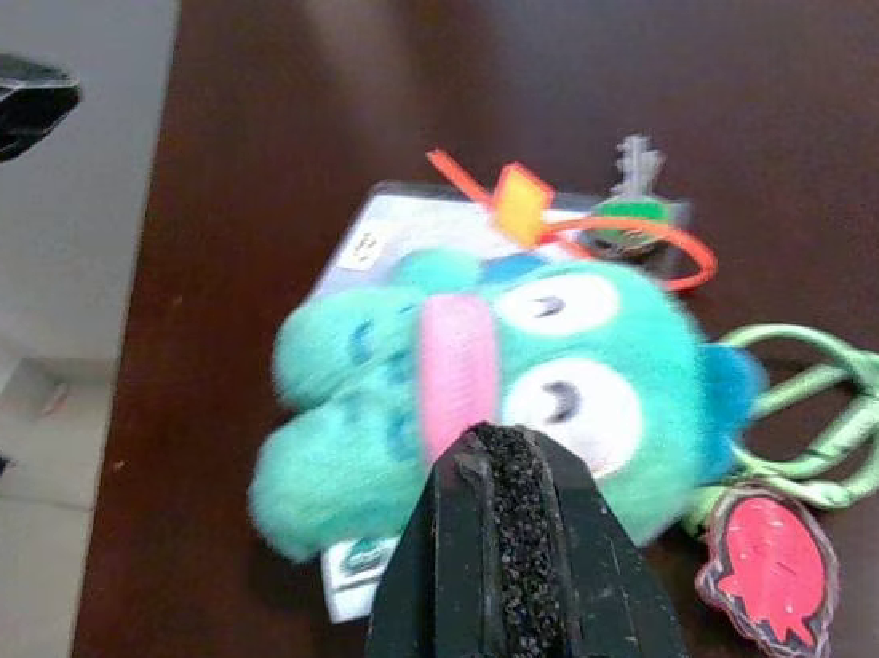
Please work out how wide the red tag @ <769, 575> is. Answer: 0.025 meters
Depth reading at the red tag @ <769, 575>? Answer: 0.128 meters
